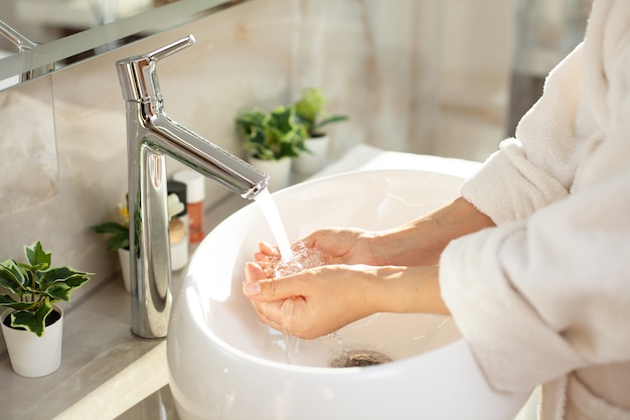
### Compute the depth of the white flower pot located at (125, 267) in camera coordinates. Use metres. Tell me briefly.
Roughly 1.40 m from the viewpoint.

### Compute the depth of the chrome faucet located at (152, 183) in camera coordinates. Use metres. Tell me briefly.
Roughly 1.26 m from the viewpoint.

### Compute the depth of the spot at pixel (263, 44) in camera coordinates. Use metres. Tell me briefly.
Roughly 1.69 m from the viewpoint.

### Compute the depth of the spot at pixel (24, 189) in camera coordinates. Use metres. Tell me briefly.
Roughly 1.28 m from the viewpoint.

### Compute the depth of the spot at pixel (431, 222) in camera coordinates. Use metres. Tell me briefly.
Roughly 1.26 m from the viewpoint.

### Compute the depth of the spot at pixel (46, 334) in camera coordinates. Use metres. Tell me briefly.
Roughly 1.23 m from the viewpoint.

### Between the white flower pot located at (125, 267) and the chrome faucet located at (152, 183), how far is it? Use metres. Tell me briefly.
roughly 0.18 m

